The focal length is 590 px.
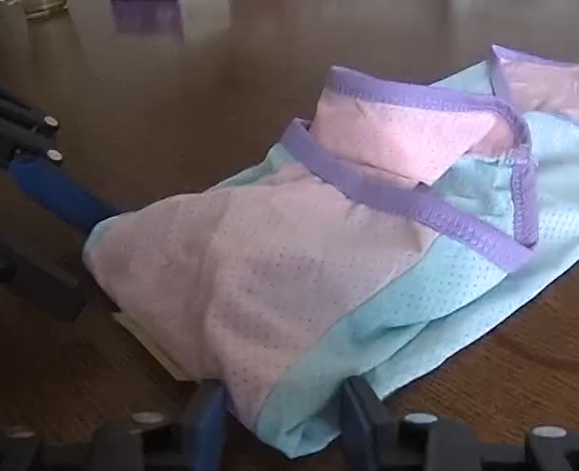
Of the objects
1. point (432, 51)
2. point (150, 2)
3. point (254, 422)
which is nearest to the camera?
point (254, 422)

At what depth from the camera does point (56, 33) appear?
635 mm

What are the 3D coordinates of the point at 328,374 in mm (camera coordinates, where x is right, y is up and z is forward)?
(11, -39, 164)

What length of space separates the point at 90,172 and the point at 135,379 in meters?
0.169

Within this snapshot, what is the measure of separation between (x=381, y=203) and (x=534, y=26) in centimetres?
42.3

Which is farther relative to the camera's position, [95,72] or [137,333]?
[95,72]

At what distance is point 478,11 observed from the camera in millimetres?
566

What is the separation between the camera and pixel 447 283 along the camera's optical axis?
191mm

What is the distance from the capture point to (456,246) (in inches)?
7.76

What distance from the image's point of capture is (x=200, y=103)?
38.9 cm

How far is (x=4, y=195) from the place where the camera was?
0.310m

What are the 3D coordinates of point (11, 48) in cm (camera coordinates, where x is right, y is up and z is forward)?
(-32.0, 21.7, 60.8)

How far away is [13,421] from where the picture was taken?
0.175m

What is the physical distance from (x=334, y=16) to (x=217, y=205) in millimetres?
423

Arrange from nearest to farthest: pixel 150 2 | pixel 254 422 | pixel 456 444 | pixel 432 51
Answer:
pixel 456 444
pixel 254 422
pixel 432 51
pixel 150 2

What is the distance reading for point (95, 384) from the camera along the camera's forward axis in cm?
18.8

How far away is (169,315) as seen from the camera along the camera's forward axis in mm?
191

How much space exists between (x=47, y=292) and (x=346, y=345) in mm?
109

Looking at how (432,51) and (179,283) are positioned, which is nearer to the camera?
(179,283)

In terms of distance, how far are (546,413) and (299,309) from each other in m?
0.085

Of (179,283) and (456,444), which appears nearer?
(456,444)

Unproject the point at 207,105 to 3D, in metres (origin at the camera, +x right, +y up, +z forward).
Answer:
(-0.054, 0.086, 0.385)

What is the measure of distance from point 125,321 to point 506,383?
0.136 meters
